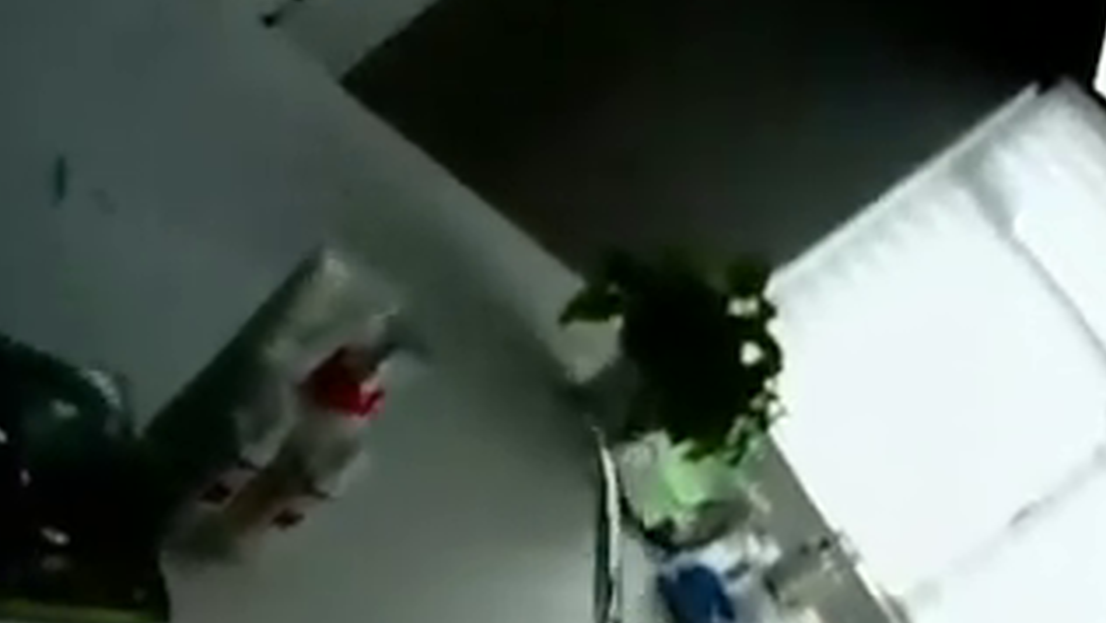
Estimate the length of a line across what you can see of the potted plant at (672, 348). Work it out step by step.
Physical size ~ 28.8 cm
Edge pixels: (667, 437), (678, 255)
Apparent size = sqrt((678 - 667)**2 + (437 - 255)**2) = 182 px
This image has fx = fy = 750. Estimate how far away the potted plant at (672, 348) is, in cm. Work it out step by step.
Distance = focal length * physical size / apparent size = 750 * 28.8 / 182 = 118.7 cm
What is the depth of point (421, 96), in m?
3.464
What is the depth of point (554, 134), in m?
3.123
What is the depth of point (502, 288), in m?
1.239
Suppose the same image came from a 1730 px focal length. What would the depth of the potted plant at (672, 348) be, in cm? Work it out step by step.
Distance = focal length * physical size / apparent size = 1730 * 28.8 / 182 = 273.8 cm
